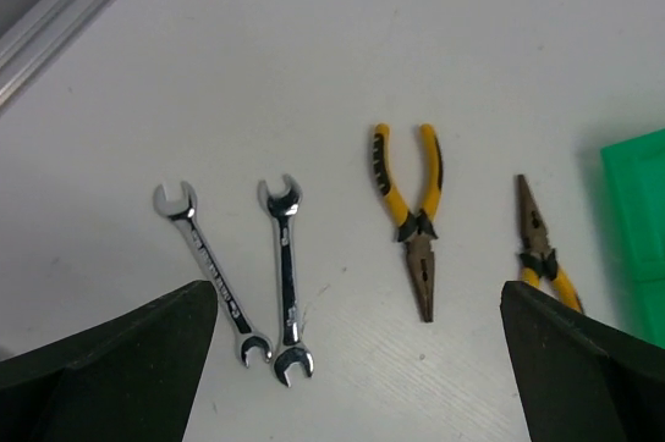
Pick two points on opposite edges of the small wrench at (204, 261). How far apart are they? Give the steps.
Physical size ≈ 12.2 cm
Edges: (174, 200), (249, 350)
Apparent size = √((249 − 174)² + (350 − 200)²) = 168 px
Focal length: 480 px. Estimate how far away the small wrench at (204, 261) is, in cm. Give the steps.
Distance = focal length × physical size / apparent size = 480 × 12.2 / 168 = 34.9 cm
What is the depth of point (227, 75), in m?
0.374
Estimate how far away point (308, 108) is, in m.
0.385
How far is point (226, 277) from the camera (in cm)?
34.9
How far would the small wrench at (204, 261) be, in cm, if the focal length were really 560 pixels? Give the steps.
Distance = focal length × physical size / apparent size = 560 × 12.2 / 168 = 40.7 cm
